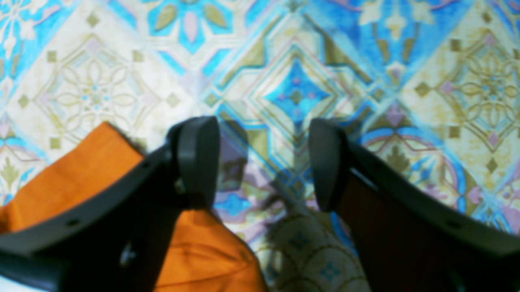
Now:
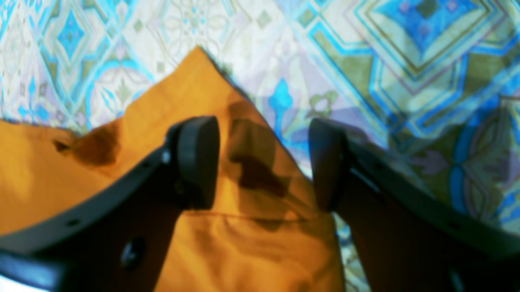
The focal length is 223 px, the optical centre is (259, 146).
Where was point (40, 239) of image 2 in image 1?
on the gripper
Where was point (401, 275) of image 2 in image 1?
on the gripper
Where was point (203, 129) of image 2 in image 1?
on the gripper
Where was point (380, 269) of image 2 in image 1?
on the gripper
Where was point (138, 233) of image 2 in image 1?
on the gripper
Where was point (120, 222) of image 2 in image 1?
on the gripper
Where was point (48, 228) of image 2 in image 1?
on the gripper
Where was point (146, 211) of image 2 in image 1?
on the gripper
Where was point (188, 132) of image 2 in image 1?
on the gripper
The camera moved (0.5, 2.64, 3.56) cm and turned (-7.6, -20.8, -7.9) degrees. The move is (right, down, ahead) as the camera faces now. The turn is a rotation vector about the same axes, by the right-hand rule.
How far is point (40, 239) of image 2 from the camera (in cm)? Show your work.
In image 1: it moves with the camera, so can't triangulate
Estimated depth ~ 4.7 cm
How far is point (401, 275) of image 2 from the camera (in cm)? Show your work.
In image 1: it moves with the camera, so can't triangulate
Estimated depth ~ 6.3 cm
